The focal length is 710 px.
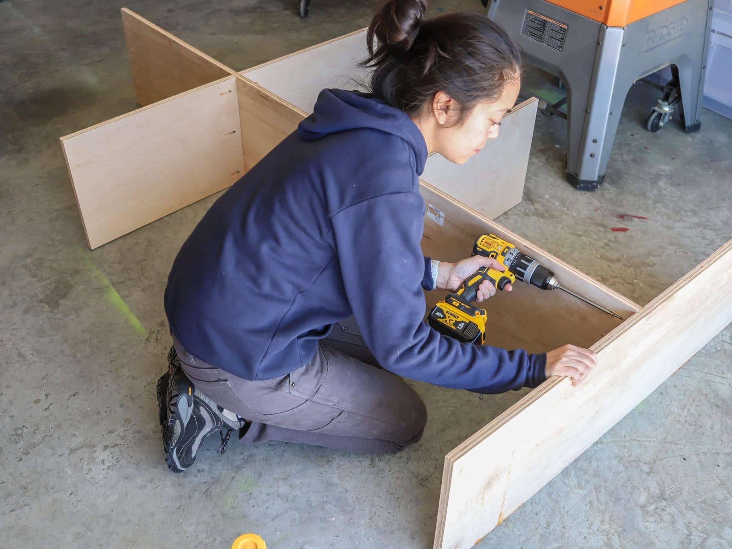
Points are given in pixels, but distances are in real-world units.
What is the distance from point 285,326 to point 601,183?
6.02 feet

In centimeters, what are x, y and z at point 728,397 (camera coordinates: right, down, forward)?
(104, 35, 201)

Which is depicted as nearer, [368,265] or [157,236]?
[368,265]

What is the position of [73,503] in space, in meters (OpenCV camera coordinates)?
(-0.72, 0.56, 1.75)

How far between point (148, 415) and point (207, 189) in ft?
3.51

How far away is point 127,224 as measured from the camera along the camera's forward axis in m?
2.54

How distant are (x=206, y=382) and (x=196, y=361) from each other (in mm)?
60

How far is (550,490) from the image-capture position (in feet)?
5.88

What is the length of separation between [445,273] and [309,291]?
55cm

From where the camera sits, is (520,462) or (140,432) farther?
(140,432)

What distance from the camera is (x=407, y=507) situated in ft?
5.75

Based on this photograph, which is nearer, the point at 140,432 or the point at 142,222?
the point at 140,432

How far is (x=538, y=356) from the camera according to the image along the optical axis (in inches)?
58.8

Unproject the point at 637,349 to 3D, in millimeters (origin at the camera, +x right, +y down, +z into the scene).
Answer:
(647, 179, 1683)

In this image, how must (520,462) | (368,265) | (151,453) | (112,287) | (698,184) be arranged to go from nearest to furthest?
(368,265) < (520,462) < (151,453) < (112,287) < (698,184)

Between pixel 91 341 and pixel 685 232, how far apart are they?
82.1 inches

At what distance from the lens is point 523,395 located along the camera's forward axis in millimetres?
2073

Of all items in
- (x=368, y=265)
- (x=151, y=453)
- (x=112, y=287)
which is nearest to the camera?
(x=368, y=265)

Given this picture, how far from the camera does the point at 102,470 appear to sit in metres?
1.82

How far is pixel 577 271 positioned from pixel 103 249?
1.63m

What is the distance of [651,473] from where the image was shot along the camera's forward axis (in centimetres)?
183

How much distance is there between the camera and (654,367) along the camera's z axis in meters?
1.87

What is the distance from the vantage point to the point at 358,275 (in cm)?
131
